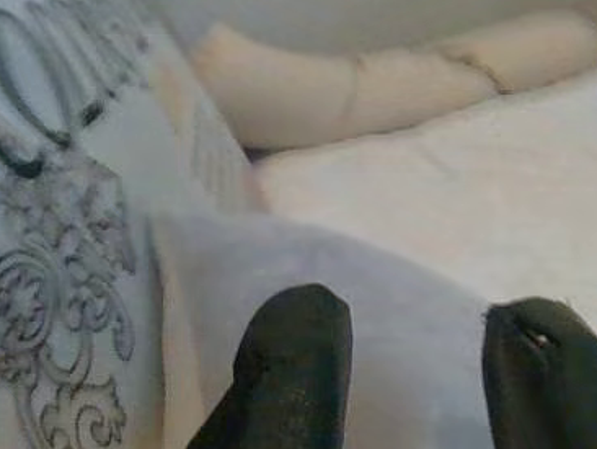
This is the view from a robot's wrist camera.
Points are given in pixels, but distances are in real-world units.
The spot at pixel column 2, row 217 and the spot at pixel column 141, row 240 sit about 8.8 centimeters from each other.
The range offset of the spot at pixel column 131, row 266 beyond the spot at pixel column 305, row 311 is 15.6 centimeters.
Comparing the spot at pixel column 579, row 275 and the spot at pixel column 141, row 240, the smaller distance from the camera belongs to the spot at pixel column 141, row 240.
Relative to the camera, the spot at pixel column 2, row 217 sits at a depth of 17.9 centimeters.
The distance between the lens and the spot at pixel column 457, row 183 is 82.9 centimeters.
Looking through the camera, the spot at pixel column 61, row 330 is about 17.9 centimeters away.
The distance from the spot at pixel column 579, row 275 to the spot at pixel column 305, row 311 is 55.4 centimeters.
From the spot at pixel column 457, row 183 to the spot at pixel column 131, row 266 it is 64.4 centimeters.
